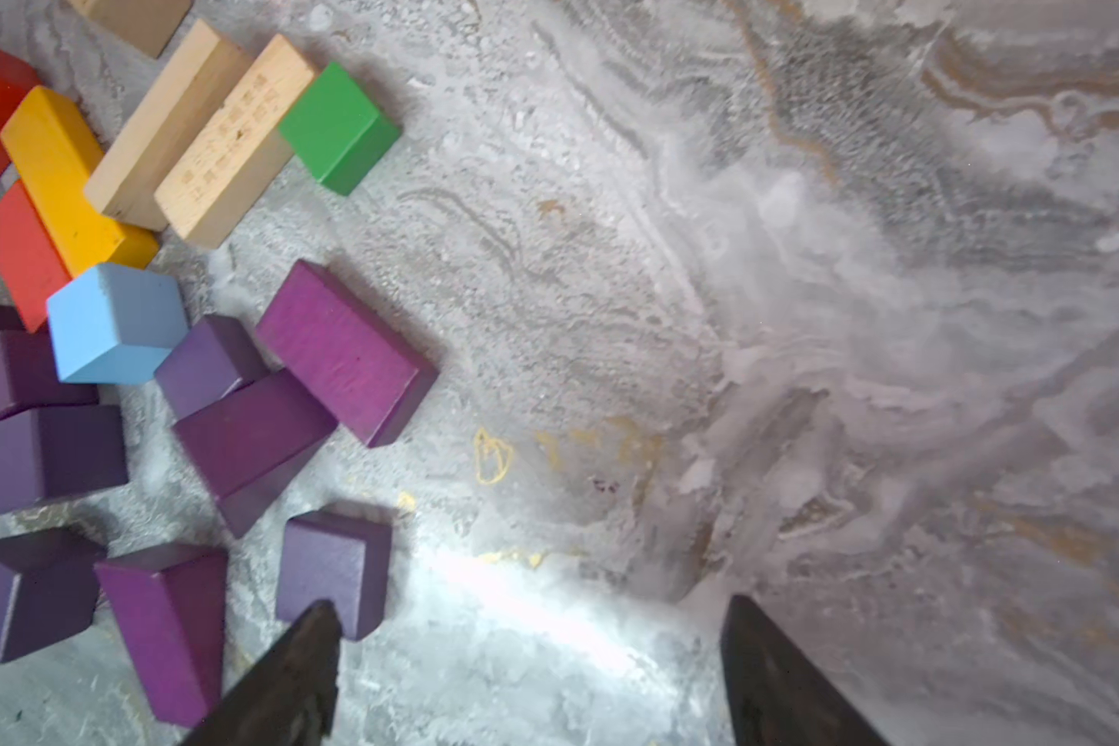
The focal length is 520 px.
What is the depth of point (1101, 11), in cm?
12.7
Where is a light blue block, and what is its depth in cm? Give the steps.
Location: (118, 324)
Endpoints: (117, 264), (117, 383)
Span in the image = 383 − 264 = 119 px
Actual span ≈ 4.1 cm
Depth = focal length × actual span ÷ span in the image = 520 × 4.1 ÷ 119 = 17.9 cm
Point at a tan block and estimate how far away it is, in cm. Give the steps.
Location: (206, 68)
Endpoints: (117, 219), (231, 40)
Span in the image = √((231 − 117)² + (219 − 40)²) = 212 px
Actual span ≈ 7.6 cm
Depth = focal length × actual span ÷ span in the image = 520 × 7.6 ÷ 212 = 18.6 cm
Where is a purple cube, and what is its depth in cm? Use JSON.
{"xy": [26, 597], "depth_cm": 18.2}
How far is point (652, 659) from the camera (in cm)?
14.4
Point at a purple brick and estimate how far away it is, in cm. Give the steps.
Location: (354, 363)
Endpoints: (276, 294), (411, 415)
Span in the image = √((411 − 276)² + (415 − 294)²) = 181 px
Actual span ≈ 6.1 cm
Depth = focal length × actual span ÷ span in the image = 520 × 6.1 ÷ 181 = 17.5 cm
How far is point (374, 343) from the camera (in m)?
0.162
